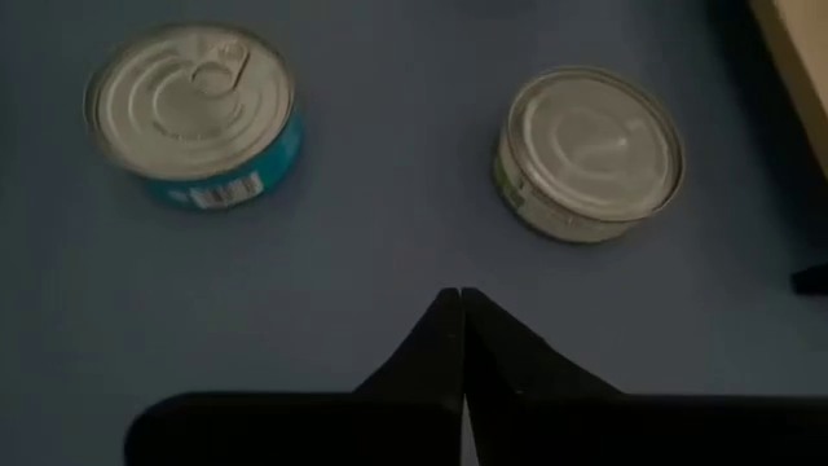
Input: Estimate the distance that separates the teal tin at pixel (194, 105) and the green-labelled tin at pixel (591, 148).
A. 18 cm
B. 72 cm
C. 36 cm
D. 144 cm
Output: A.
Input: Check whether the width of the teal tin at pixel (194, 105) is under 20 cm.
A. No
B. Yes
Output: B.
